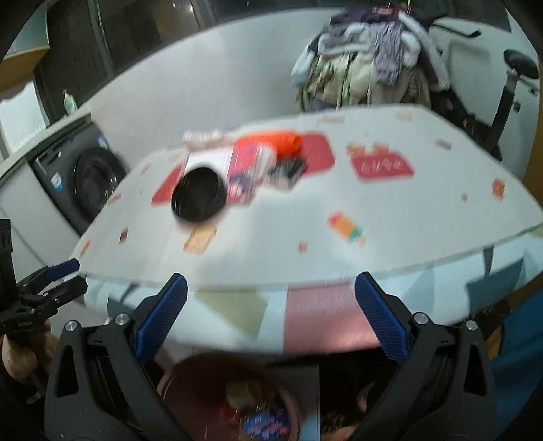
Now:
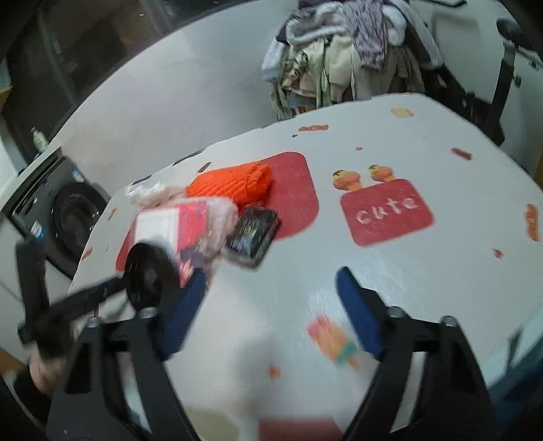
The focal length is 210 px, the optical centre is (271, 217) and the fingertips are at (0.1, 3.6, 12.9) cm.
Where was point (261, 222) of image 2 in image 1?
[295, 163]
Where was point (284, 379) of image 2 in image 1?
[309, 252]
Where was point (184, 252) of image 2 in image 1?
[233, 178]
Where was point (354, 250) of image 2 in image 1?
[357, 184]
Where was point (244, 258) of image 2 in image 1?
[283, 181]
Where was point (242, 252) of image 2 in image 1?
[281, 178]
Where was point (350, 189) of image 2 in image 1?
[357, 154]
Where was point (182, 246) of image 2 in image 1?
[232, 174]
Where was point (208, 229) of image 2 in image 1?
[256, 163]
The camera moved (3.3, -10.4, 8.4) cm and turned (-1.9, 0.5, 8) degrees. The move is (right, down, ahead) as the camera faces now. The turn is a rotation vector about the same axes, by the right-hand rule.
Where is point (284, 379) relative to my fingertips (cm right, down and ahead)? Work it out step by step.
In image 1: (309, 252)
Lens distortion: too large to triangulate
Depth by eye ~ 12.9 cm
Right of the camera ~ 1.0 cm
Down from the camera ~ 12.8 cm
From the fingertips = (right, down, depth) - fingertips = (1.0, 12.8, 12.9) - (0.1, 3.6, 12.9) = (0.9, 9.2, 0.0) cm
Would closing now pinch that exact spot? no
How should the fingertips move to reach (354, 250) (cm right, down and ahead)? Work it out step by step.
In image 1: (357, 184)
Lens distortion: too large to triangulate
Depth by eye ~ 18.4 cm
Right of the camera ~ 7.8 cm
Down from the camera ~ 3.1 cm
From the fingertips = (right, down, depth) - fingertips = (7.8, 3.1, 18.4) - (0.1, 3.6, 12.9) = (7.7, -0.5, 5.5) cm
Would closing now pinch that exact spot? no
